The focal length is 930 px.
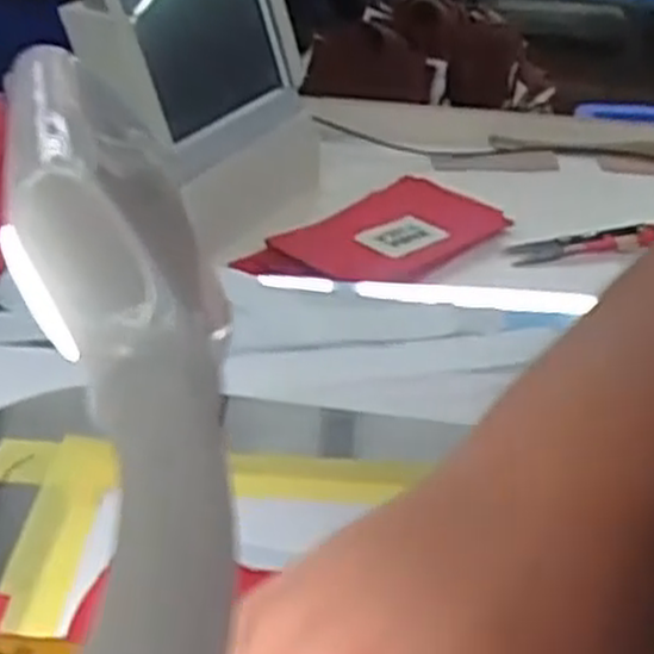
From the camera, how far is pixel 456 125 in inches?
28.34

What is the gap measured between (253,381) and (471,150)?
0.354m

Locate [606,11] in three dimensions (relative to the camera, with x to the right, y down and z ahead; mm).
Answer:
(791, -891, 2638)

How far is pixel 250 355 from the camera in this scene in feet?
1.470

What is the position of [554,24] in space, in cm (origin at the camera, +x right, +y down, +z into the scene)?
(66.5, -88.3, 273.3)

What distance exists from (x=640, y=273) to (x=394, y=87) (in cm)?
161.0

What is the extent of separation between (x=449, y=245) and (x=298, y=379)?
17.9 centimetres

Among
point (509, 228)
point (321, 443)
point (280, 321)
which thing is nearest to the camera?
point (321, 443)

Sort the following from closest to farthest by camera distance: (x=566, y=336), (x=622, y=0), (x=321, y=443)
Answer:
(x=566, y=336) → (x=321, y=443) → (x=622, y=0)

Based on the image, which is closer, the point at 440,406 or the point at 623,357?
the point at 623,357

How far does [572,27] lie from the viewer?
276.7cm

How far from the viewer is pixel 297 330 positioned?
46.0 centimetres

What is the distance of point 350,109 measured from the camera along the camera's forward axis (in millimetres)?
698

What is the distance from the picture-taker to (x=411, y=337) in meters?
0.463

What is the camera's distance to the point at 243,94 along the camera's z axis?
1.980 ft

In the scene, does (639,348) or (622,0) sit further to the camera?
(622,0)

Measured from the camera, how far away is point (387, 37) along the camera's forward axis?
172.1 cm

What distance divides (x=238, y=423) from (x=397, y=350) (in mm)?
86

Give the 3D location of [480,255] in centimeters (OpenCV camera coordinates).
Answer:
(9.4, -4.4, 56.9)

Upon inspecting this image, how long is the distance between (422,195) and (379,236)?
70 millimetres

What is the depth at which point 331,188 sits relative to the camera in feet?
2.237

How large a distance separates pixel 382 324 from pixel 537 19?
8.018 ft

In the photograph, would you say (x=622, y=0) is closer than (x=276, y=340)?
No
